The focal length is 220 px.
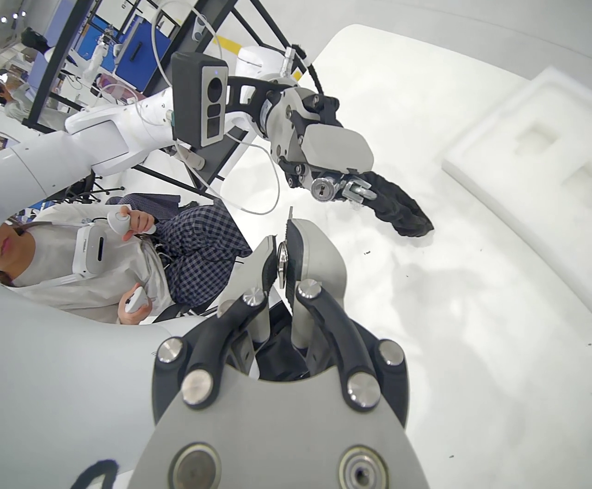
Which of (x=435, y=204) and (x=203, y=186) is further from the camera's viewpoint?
(x=203, y=186)

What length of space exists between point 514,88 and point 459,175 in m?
0.189

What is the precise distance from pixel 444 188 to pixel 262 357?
0.817 meters

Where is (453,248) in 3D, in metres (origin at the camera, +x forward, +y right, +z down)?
(0.342, 0.270, 0.019)

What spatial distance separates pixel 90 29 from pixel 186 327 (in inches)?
200.45

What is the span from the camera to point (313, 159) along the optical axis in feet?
0.518

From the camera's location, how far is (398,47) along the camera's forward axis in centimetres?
46.2

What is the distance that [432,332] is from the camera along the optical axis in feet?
1.110

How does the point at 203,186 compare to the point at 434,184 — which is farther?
the point at 203,186

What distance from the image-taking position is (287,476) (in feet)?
0.145

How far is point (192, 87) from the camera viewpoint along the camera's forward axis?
6.35 inches

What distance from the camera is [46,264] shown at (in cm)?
62.3

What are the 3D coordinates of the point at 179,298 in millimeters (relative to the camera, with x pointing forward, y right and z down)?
(815, -400, 230)

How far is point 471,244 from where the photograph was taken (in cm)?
32.9

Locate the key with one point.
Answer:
[290,218]

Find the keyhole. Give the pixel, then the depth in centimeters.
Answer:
(323, 189), 16.1 centimeters

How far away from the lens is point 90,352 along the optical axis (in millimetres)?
276

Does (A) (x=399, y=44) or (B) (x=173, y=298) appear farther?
(B) (x=173, y=298)

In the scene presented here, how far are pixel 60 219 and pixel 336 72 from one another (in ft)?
3.164
